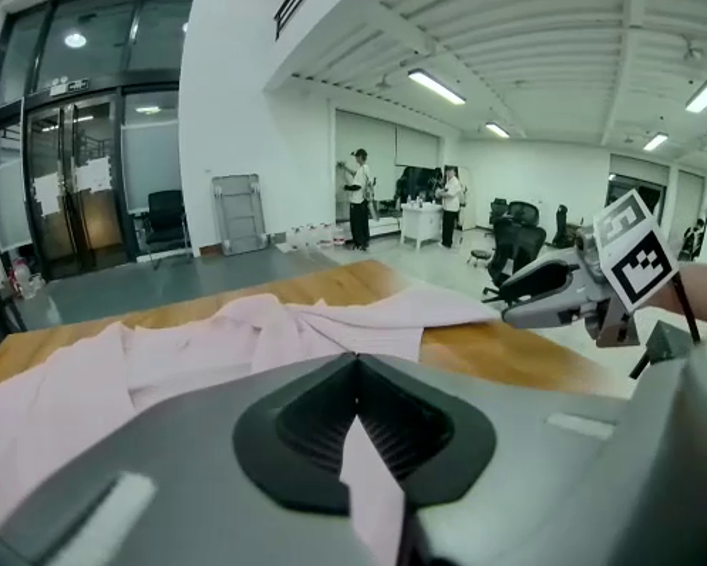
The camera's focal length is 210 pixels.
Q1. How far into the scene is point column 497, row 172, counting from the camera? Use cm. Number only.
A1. 460.9

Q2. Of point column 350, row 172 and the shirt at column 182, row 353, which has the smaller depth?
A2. shirt at column 182, row 353

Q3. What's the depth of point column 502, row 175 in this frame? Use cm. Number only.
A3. 452.4

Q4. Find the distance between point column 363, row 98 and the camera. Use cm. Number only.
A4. 304.7

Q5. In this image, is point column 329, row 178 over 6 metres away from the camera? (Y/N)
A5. N

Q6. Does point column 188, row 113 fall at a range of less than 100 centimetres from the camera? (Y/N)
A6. N

